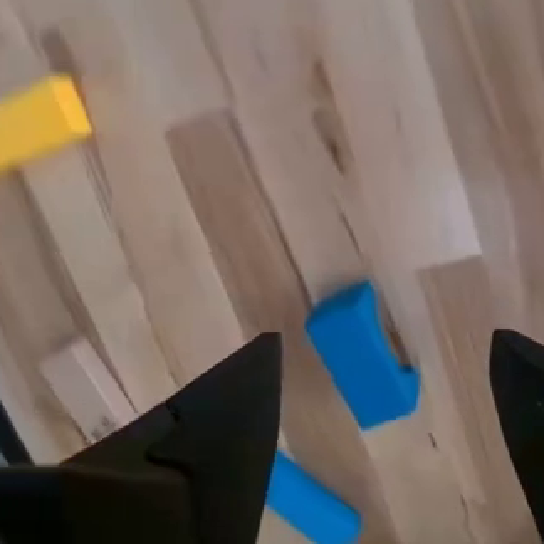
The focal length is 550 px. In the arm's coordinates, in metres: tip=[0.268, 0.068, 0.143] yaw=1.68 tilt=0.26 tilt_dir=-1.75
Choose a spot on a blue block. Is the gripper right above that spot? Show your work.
Blue block: pixel (376, 385)
Going straight down, the gripper lands at: (448, 210)
Offset right in the picture ≈ -0.026 m
Offset up in the picture ≈ -0.079 m
Picture right, in the arm's axes = (cos(yaw), sin(yaw)) = (cos(1.68), sin(1.68)) = (-0.109, 0.994)
Picture up, in the arm's axes = (-sin(yaw), cos(yaw)) = (-0.994, -0.109)
Move = offset right × picture right + offset up × picture up = -0.026 × (-0.109, 0.994) + (-0.079) × (-0.994, -0.109) = (0.081, -0.017) m
New position = tip + move = (0.268, 0.068) + (0.081, -0.017) = (0.349, 0.051) m
Distance to move = √(0.081² + (-0.017)²) = 0.083 m
Lined up (within 0.02 m)? 0.083 ≥ 0.02, so no
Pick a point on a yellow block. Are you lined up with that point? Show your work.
Yellow block: pixel (26, 125)
Going straight down, the gripper lands at: (448, 210)
Offset right in the picture ≈ -0.205 m
Offset up in the picture ≈ 0.037 m
Picture right, in the arm's axes = (cos(yaw), sin(yaw)) = (cos(1.68), sin(1.68)) = (-0.109, 0.994)
Picture up, in the arm's axes = (-sin(yaw), cos(yaw)) = (-0.994, -0.109)
Move = offset right × picture right + offset up × picture up = -0.205 × (-0.109, 0.994) + 0.037 × (-0.994, -0.109) = (-0.014, -0.208) m
New position = tip + move = (0.268, 0.068) + (-0.014, -0.208) = (0.254, -0.140) m
Distance to move = √((-0.014)² + (-0.208)²) = 0.208 m
Lined up (within 0.02 m)? 0.208 ≥ 0.02, so no
